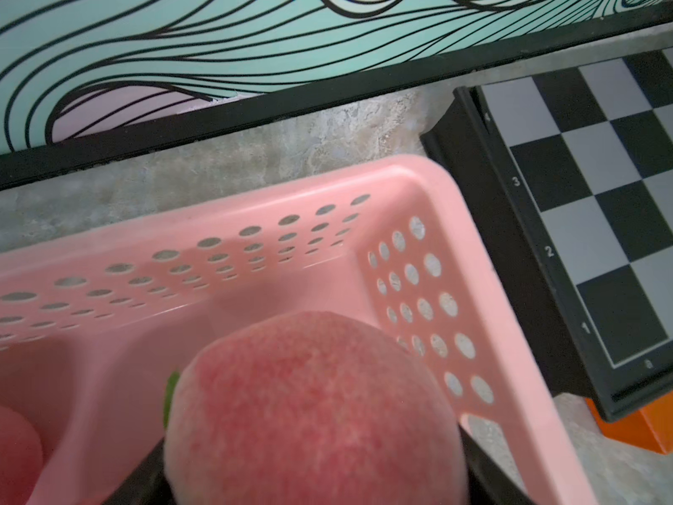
What's the range from the camera to the point at 55,227? No need to be exact. Answer: Roughly 15 cm.
What's the range from the camera to the point at 57,27? No need to be exact. Answer: Roughly 13 cm.
What's the range from the camera to the point at 583,377? No need to be exact. Answer: Roughly 15 cm.
What's the range from the camera to the point at 199,132? No need to be exact. Answer: Roughly 19 cm.
What's the range from the camera to the point at 302,275? No need to be exact. Answer: Roughly 18 cm.
What's the range from the camera to the point at 26,49? No need to be exact. Answer: Roughly 13 cm.
From the point at 57,27, how far is the point at 26,49? No need to be exact. Answer: Roughly 2 cm.
Please compute the straight-line distance between the point at 199,132 and the point at 583,377. No need to be exact. Answer: Roughly 26 cm.
